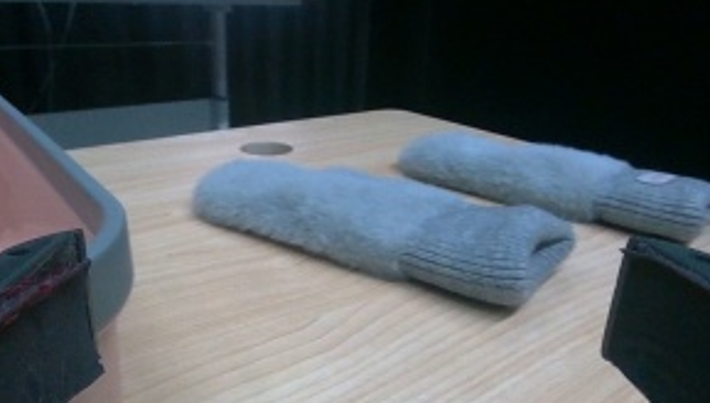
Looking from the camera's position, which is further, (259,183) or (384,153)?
(384,153)

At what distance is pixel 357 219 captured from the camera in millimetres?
292

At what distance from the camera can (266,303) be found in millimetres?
250

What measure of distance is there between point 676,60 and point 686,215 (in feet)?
1.273

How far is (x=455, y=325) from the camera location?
0.805 feet

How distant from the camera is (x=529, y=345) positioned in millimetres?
235

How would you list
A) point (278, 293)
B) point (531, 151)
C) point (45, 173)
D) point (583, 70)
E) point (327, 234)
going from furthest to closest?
point (583, 70)
point (531, 151)
point (327, 234)
point (278, 293)
point (45, 173)

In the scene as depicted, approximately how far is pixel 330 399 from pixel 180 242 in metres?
0.156

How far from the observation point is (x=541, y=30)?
31.09 inches

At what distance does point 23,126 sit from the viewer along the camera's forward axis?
193 mm

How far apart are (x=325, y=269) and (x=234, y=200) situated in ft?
0.257

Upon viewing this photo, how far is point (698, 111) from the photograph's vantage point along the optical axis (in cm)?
63.6

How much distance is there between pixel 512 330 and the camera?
24.5 centimetres

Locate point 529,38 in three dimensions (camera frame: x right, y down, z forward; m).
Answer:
(0.245, -0.231, 0.804)

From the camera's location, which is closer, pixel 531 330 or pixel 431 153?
pixel 531 330

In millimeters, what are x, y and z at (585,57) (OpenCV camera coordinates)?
(297, -185, 740)

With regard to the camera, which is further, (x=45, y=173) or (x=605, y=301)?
(x=605, y=301)

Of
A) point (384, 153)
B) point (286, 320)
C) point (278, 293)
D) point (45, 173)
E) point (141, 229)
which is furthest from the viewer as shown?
point (384, 153)

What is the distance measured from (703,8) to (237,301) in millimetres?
631

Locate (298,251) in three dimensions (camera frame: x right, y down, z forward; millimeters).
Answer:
(-33, 29, 304)

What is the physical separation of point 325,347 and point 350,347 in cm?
1.0

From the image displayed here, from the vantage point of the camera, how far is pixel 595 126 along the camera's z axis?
730mm
